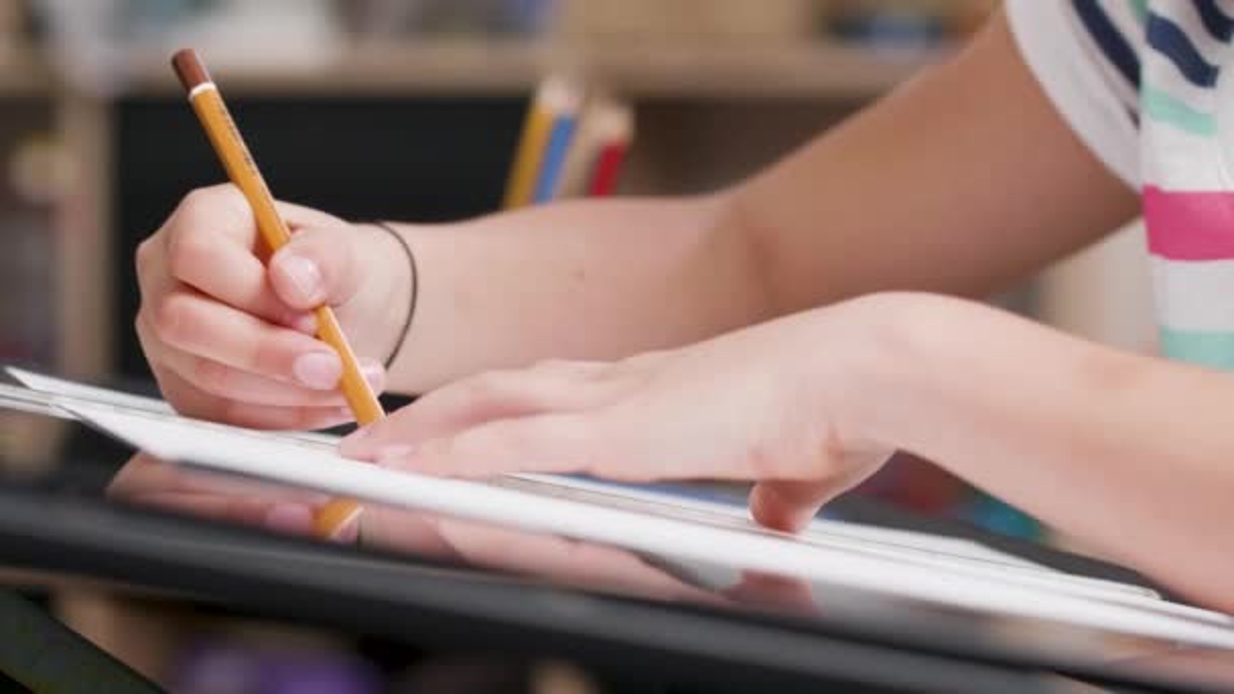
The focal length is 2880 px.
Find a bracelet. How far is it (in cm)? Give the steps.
Position in the image: (415, 289)
Edge pixels: (388, 222), (392, 364)
Apparent size = √((392 − 388)² + (364 − 222)²) = 142 px
Physical size ≈ 4.8 cm
Distance from the camera = focal length × physical size ÷ apparent size = 2880 × 4.8 ÷ 142 = 97.4 cm
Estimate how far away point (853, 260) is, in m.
1.100
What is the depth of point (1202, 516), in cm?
72.5
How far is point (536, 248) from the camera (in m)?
1.036
